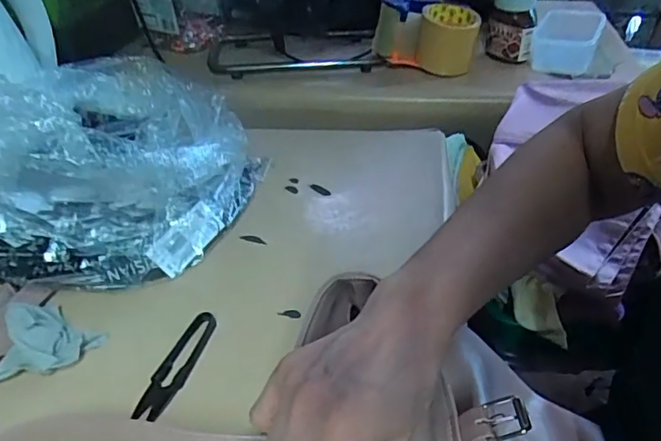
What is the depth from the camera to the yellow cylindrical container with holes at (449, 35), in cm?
81.5
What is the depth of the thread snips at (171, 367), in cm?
37.8
